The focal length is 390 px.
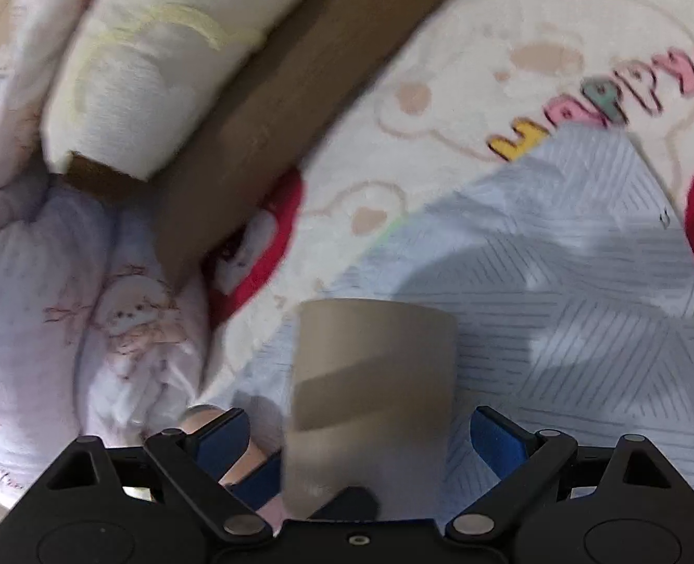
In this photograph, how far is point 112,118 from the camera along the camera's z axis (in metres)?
0.237

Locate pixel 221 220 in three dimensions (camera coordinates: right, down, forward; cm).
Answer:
(-12.2, -6.2, 36.3)

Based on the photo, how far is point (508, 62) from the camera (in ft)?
0.712

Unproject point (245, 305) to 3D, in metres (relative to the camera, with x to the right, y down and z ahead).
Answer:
(-0.097, 0.021, 0.365)

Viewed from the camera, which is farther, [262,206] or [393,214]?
[262,206]

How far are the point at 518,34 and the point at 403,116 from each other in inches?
4.33

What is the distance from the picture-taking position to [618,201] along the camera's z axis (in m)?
0.151

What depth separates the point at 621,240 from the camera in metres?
0.147

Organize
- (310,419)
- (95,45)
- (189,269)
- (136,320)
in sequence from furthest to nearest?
(189,269), (136,320), (95,45), (310,419)

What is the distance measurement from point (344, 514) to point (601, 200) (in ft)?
0.582

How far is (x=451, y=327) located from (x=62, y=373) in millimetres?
388

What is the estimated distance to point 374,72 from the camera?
305 millimetres

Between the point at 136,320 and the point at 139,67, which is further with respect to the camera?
the point at 136,320

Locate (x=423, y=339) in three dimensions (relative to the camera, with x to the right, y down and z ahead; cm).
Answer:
(2.8, 2.1, 14.0)

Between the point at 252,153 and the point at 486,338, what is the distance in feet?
0.814

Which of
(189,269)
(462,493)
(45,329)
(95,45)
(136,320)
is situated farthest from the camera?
(189,269)

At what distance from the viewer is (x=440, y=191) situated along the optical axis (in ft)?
0.776

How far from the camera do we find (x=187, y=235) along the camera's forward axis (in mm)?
362

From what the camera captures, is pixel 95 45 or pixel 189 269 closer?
pixel 95 45

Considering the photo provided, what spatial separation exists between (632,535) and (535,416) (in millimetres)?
113

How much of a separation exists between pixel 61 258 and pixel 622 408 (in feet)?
1.408

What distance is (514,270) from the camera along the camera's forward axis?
0.173m

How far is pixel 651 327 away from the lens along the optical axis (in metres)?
0.127
